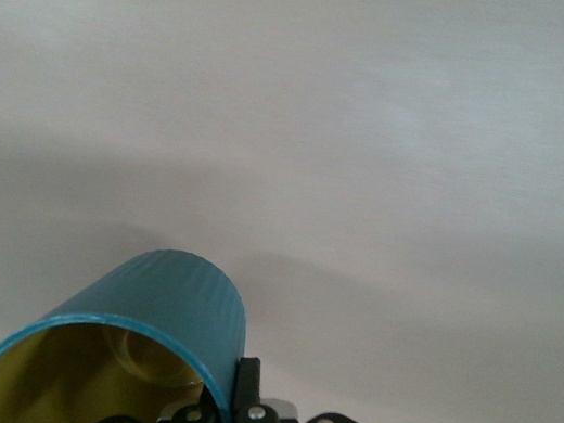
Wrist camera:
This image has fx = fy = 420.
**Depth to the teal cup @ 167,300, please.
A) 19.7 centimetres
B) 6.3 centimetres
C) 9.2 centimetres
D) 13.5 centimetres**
D)

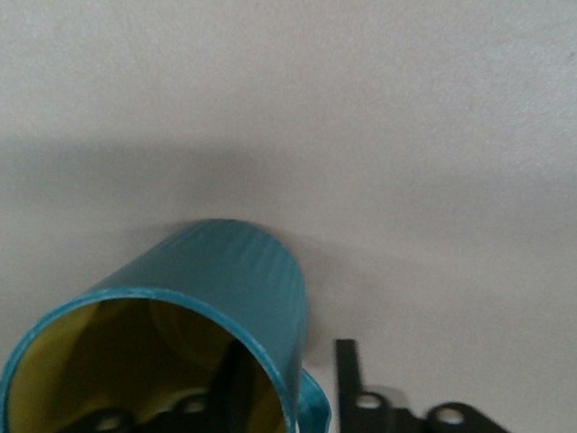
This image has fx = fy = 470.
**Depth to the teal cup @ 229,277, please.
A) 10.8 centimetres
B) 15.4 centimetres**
B)

